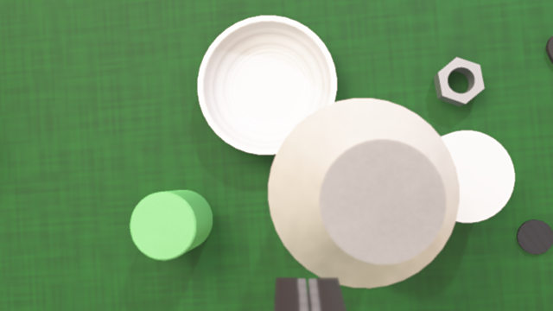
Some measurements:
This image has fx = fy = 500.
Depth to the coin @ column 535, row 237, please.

About 0.312 m.

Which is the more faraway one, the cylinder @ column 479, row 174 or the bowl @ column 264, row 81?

The bowl is the more distant one.

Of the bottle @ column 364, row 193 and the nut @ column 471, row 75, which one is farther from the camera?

Farther: the nut

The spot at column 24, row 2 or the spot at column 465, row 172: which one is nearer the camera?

It looks like the spot at column 465, row 172 is nearer.

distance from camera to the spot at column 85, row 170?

It's 0.345 m away.

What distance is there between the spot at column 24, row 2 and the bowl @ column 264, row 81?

Estimated: 0.183 m.

